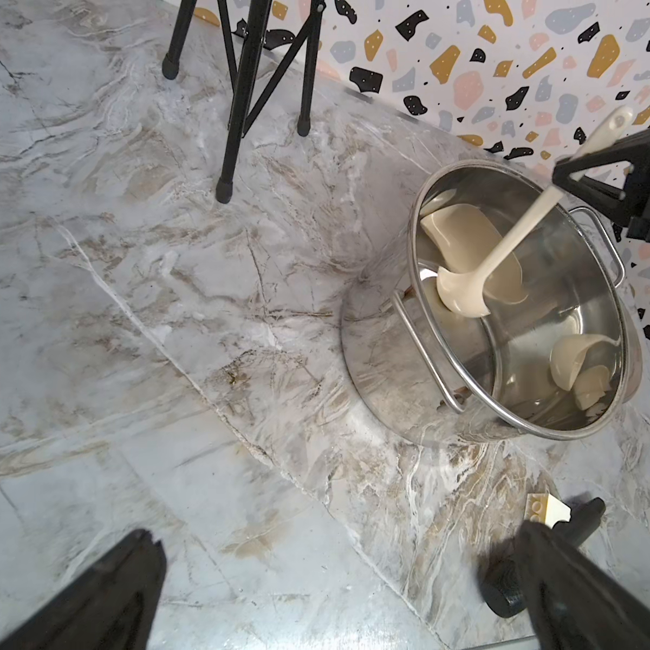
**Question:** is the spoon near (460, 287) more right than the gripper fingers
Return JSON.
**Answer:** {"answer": true}

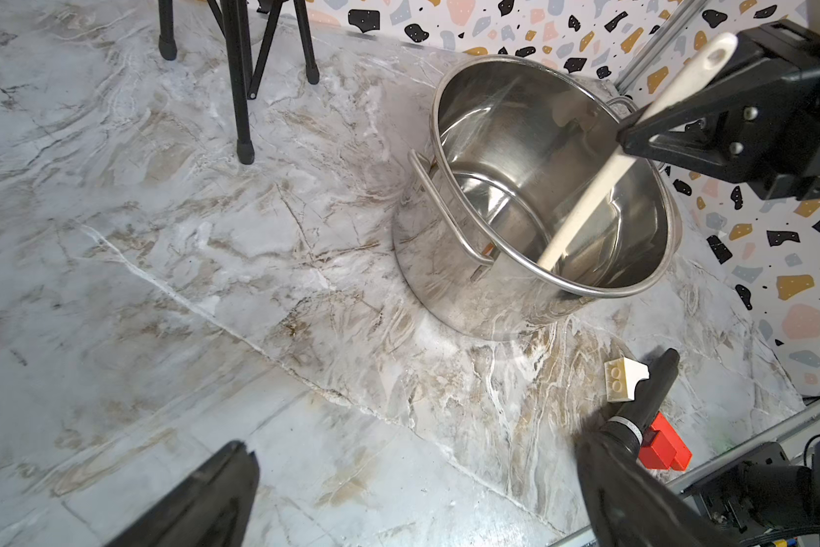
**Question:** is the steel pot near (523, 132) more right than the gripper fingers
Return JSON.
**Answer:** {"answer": true}

